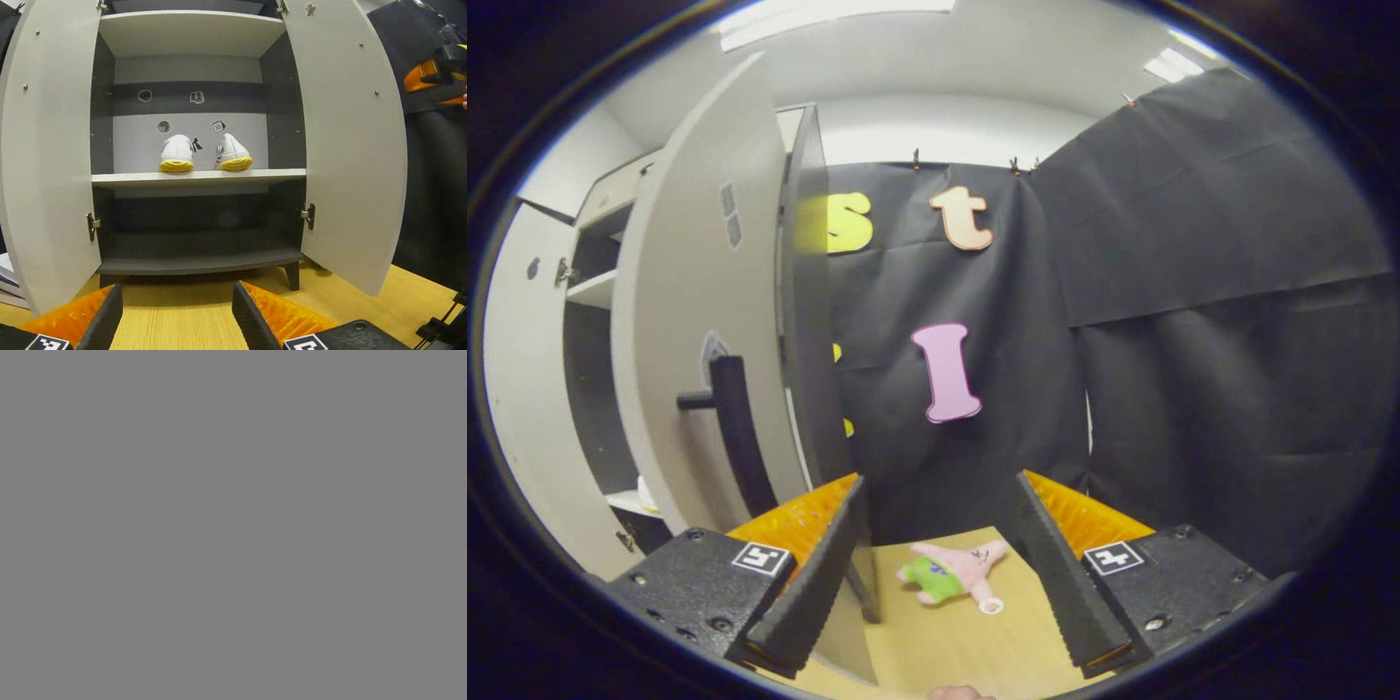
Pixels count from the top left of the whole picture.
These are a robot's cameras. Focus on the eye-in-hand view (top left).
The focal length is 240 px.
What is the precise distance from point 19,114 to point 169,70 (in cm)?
58.2

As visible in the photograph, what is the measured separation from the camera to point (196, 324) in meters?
0.368

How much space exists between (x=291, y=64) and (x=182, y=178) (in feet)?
1.298

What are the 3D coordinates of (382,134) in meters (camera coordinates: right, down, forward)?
(0.208, -0.063, 0.279)

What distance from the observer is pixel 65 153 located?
288mm

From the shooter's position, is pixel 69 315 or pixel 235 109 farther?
pixel 235 109

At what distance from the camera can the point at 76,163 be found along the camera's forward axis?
32.6 centimetres

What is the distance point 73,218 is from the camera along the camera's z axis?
30.3cm

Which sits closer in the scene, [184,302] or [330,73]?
[330,73]

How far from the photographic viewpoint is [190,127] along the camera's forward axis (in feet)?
2.290

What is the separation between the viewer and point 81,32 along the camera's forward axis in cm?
29.8

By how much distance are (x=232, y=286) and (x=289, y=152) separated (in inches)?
15.71

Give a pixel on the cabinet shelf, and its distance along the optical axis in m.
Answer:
(198, 176), 0.435 m

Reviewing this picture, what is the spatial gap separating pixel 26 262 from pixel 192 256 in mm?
331

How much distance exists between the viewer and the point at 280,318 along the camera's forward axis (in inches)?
3.85

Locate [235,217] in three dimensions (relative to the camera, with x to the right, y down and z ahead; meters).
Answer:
(0.007, 0.140, 0.697)

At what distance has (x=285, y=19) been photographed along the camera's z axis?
45.3 cm
